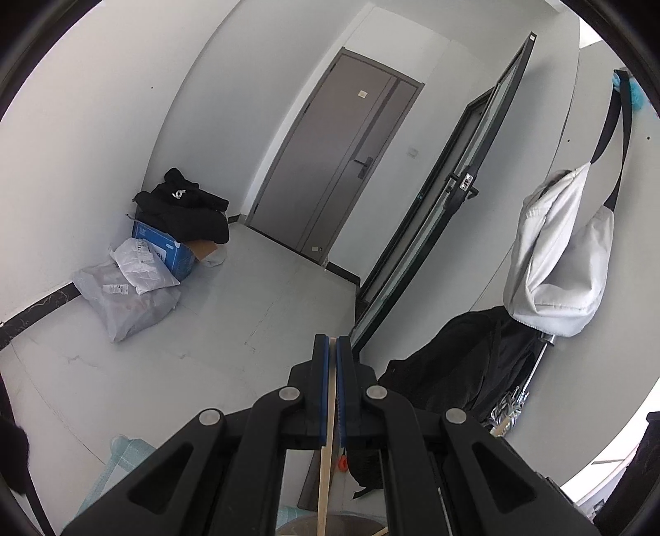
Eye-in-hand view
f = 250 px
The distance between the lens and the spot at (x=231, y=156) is 1.524 m.
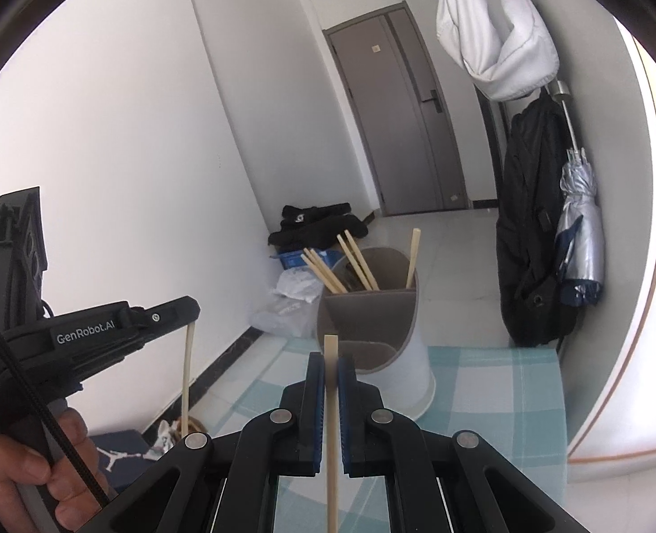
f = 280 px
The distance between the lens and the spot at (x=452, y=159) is 2.097 m.
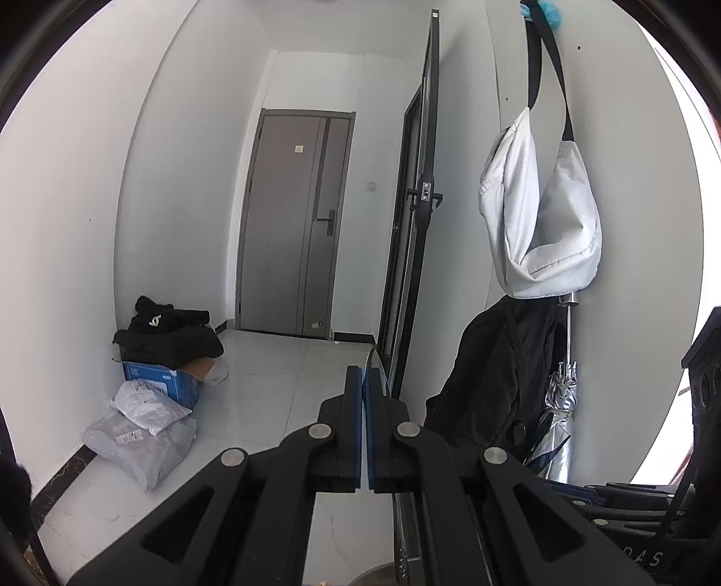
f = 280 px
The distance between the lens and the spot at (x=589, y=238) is 0.261 m.
